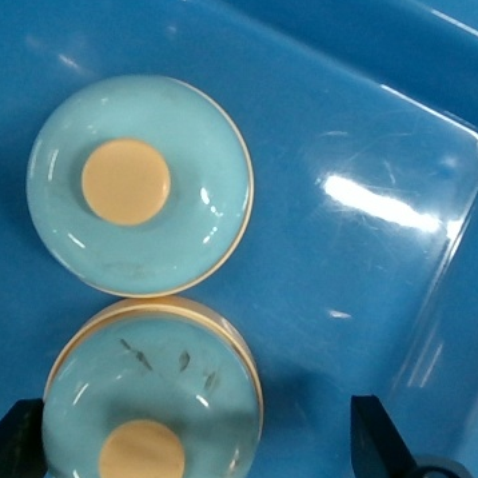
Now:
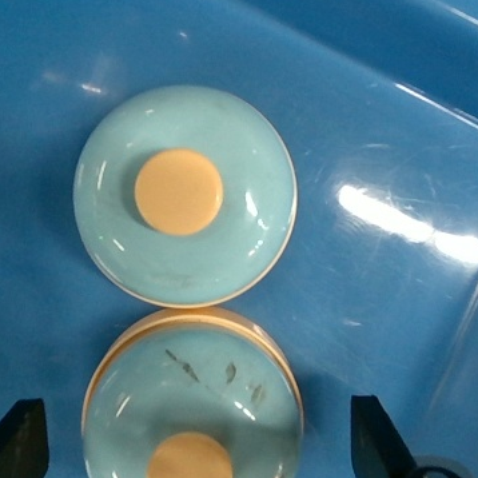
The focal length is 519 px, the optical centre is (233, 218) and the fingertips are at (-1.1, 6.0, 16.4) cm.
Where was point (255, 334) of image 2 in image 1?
[214, 322]
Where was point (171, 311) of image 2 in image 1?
[130, 301]
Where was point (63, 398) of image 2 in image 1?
[27, 388]
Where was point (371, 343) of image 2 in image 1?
[332, 330]
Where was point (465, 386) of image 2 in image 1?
[423, 370]
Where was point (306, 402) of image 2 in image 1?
[267, 389]
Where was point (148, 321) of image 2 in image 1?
[109, 310]
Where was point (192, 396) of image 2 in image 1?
[145, 384]
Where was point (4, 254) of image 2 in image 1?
out of view
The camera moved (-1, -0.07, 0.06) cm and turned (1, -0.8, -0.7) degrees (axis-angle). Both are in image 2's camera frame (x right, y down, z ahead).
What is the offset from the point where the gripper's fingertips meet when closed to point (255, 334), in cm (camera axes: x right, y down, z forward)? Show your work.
Match in image 1: (214, 322)
Lens distortion: small
With the camera's turn undone = (214, 322) rotated by (-1, 0.8, 0.7) degrees = (220, 331)
Disparity in x = 220 - 255 = -35 px
Pixels from centre = 220 - 233 = -13 px
Depth = (focal length * move right - pixels from centre * move ahead) / disparity = (519 * (-1) - (-13) * 0.06) / (-35) = (-519 - (-0.78)) / (-35) = -518.22 / (-35) = 14.8 cm
Right of the camera = (x - centre x) * depth / focal length = (255 - 233) * 14.8 / 519 = 0.6 cm
Down from the camera = (y - centre y) * depth / focal length = (334 - 218) * 14.8 / 519 = 3.3 cm
Offset = (right, down, depth) - fingertips = (0.6, 3.3, 14.8) - (-1.1, 6.0, 16.4) = (1.7, -2.7, -1.6) cm
Between the fingers? no
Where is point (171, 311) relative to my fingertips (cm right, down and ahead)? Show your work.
Match in image 1: (130, 301)
Lens distortion: small
With the camera's turn undone = (130, 301) rotated by (-1, 0.8, 0.7) degrees = (136, 309)
Disparity in x = 136 - 171 = -35 px
Pixels from centre = 136 - 233 = -97 px
Depth = (focal length * move right - pixels from centre * move ahead) / disparity = (519 * (-1) - (-97) * 0.06) / (-35) = (-519 - (-5.82)) / (-35) = -513.18 / (-35) = 14.7 cm
Right of the camera = (x - centre x) * depth / focal length = (171 - 233) * 14.7 / 519 = -1.8 cm
Down from the camera = (y - centre y) * depth / focal length = (311 - 218) * 14.7 / 519 = 2.6 cm
Offset = (right, down, depth) - fingertips = (-1.8, 2.6, 14.7) - (-1.1, 6.0, 16.4) = (-0.7, -3.4, -1.7) cm
Between the fingers? no
